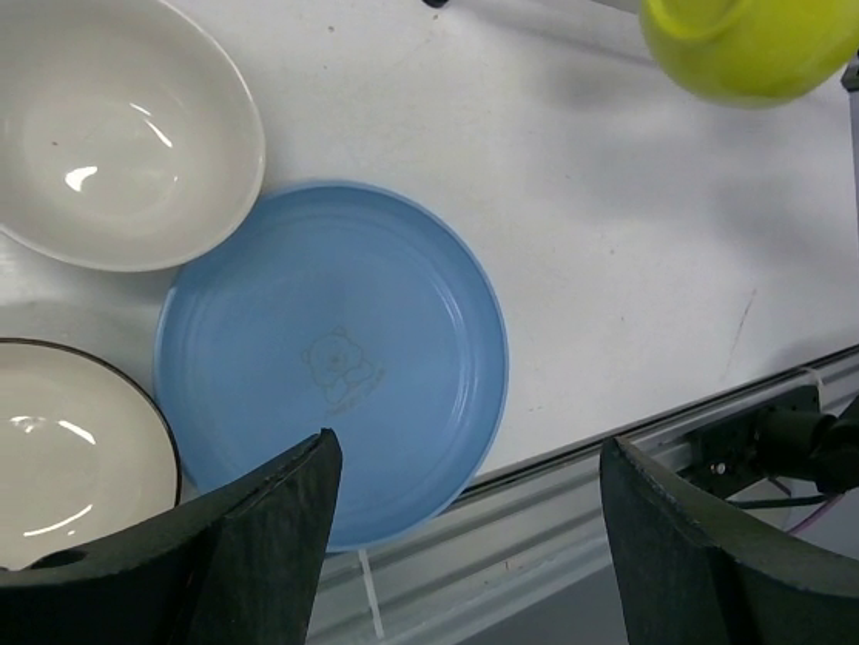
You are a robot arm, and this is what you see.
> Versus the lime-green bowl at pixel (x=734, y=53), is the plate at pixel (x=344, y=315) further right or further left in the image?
Left.
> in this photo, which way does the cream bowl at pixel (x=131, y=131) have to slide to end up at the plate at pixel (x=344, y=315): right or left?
Right.
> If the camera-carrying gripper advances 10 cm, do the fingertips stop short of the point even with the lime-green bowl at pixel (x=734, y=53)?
Yep.
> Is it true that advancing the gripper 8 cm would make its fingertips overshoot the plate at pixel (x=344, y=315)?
Nope.
